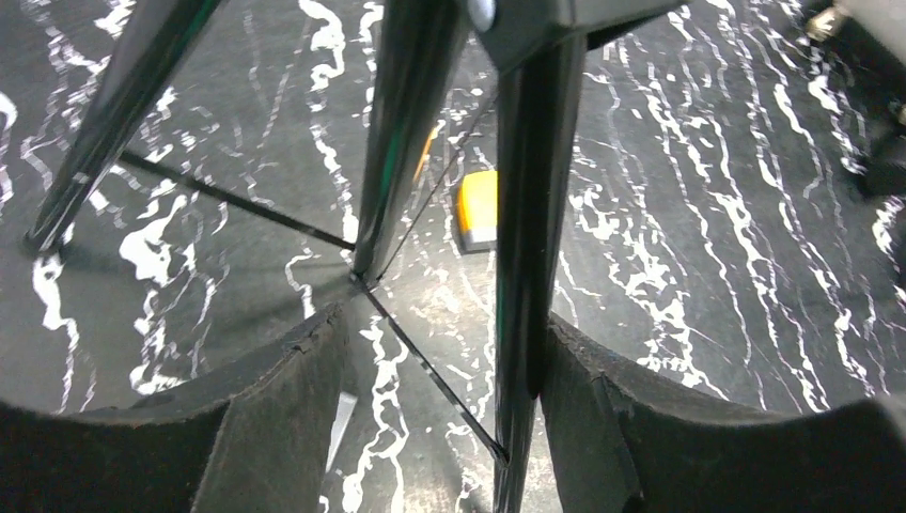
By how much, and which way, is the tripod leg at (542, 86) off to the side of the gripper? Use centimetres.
1.7 cm to the right
